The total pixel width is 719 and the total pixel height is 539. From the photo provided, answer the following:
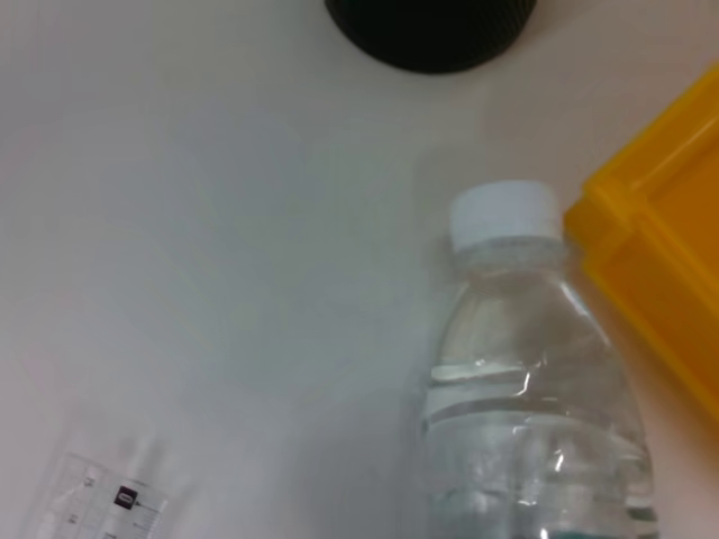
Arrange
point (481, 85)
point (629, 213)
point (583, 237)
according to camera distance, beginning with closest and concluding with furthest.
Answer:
point (629, 213) < point (583, 237) < point (481, 85)

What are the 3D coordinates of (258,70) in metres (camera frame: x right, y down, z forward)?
(-0.037, -0.069, 0.235)

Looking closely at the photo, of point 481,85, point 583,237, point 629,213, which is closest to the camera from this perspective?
point 629,213

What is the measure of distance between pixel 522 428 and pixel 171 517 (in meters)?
0.103

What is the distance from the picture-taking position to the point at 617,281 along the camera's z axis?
20.0 cm

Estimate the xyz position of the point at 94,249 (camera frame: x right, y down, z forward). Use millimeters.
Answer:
(-85, -7, 215)

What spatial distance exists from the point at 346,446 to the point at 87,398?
78 mm

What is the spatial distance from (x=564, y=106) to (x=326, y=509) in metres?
0.157

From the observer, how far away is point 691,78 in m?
0.248

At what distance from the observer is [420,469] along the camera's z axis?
20.1 cm

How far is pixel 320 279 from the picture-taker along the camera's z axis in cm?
21.8

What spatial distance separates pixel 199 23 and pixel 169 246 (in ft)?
0.267

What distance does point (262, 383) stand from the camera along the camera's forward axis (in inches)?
8.18

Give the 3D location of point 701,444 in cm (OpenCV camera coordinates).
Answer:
(10.4, 5.4, 21.4)

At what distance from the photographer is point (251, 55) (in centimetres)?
23.6

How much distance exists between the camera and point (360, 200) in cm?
22.5

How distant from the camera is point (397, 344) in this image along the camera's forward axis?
0.702ft

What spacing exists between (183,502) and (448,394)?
8.3 centimetres

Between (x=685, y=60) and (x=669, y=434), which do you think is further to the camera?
(x=685, y=60)

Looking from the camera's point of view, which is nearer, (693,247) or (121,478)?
(121,478)

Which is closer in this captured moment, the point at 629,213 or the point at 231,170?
the point at 629,213

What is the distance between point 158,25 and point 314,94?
0.193 ft

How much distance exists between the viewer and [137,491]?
187 mm
